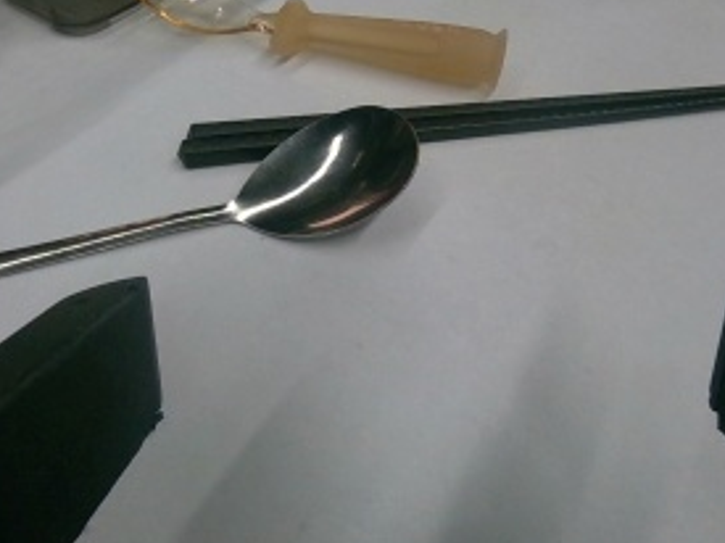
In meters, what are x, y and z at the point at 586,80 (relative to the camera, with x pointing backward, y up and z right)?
(-0.212, 0.073, 0.085)

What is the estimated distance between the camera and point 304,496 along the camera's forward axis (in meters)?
0.118

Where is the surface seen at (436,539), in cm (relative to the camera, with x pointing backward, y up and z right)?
(-11.6, -5.4, 1.5)

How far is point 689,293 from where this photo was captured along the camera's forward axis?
15.8 centimetres

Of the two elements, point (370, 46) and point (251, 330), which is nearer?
point (251, 330)

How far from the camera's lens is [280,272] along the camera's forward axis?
0.149 metres

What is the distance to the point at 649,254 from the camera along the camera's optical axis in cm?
16.5

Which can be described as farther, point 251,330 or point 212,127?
point 212,127

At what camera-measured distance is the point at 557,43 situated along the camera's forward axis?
22.4 cm

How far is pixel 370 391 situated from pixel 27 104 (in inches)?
5.36

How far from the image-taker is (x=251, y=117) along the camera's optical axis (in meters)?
0.181

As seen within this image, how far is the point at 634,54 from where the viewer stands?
8.89 inches

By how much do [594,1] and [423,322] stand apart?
7.49 inches

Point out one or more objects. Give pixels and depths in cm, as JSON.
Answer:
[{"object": "steel spoon", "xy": [333, 180], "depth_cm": 15.1}, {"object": "amber handle", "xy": [391, 51], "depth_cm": 19.2}]

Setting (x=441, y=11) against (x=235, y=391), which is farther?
(x=441, y=11)

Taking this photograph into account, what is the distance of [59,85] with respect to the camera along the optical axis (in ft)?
0.592

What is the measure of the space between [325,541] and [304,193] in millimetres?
83

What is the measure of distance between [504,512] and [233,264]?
8.7cm
